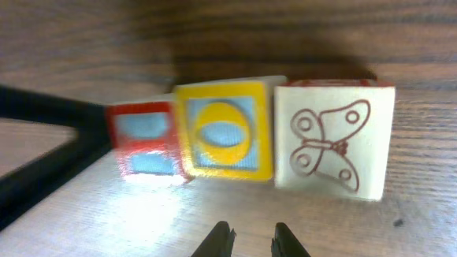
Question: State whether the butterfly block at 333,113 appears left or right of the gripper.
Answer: right

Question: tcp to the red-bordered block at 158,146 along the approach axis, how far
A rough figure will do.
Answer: around 8 millimeters

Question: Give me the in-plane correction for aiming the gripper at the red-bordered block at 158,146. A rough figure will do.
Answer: left by 32 millimeters and up by 32 millimeters

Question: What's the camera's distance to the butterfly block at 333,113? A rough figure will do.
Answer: around 67 millimeters

